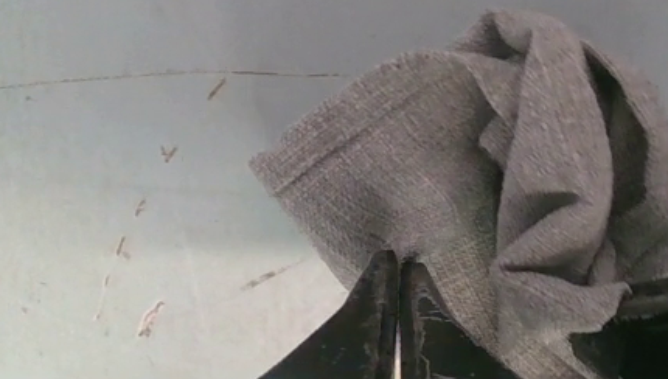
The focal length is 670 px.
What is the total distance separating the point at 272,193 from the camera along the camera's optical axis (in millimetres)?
150

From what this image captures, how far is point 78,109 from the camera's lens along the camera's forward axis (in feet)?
0.53

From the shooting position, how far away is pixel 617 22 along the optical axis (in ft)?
0.49

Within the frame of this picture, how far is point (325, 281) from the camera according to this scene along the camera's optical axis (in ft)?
0.55

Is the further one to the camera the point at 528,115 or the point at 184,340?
the point at 184,340

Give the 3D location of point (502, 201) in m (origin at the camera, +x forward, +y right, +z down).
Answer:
(0.130, 0.034, 0.002)

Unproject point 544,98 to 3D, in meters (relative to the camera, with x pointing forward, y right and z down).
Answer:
(0.124, 0.040, -0.017)

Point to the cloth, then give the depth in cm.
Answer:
(493, 166), 14.0 cm

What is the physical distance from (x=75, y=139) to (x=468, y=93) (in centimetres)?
9.3

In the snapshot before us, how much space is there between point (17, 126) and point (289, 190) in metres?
0.07

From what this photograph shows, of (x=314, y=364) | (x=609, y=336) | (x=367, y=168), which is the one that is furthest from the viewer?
(x=367, y=168)

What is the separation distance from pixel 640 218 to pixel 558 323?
33 mm

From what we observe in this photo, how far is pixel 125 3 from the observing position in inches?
6.13

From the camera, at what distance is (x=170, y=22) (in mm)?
156

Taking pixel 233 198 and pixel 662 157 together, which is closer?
pixel 662 157

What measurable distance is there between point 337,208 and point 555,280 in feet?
0.16

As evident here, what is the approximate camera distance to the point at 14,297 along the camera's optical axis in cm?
17.5

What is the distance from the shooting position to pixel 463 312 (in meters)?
0.14
